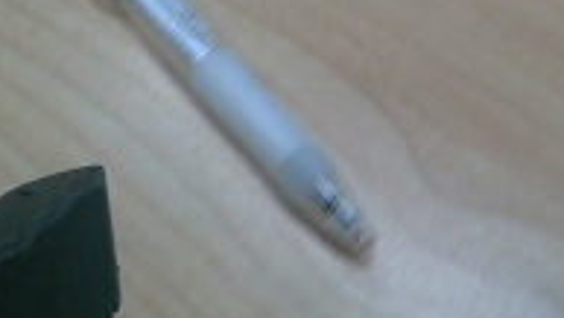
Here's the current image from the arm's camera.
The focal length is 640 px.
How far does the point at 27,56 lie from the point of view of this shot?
16.1 centimetres
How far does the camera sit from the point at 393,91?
14.6 centimetres
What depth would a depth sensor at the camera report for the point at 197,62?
14.4 centimetres
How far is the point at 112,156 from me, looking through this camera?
14.6 centimetres
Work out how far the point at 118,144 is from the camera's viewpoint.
14.7 centimetres
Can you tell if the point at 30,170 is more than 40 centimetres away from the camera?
no
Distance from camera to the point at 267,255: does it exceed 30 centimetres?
no
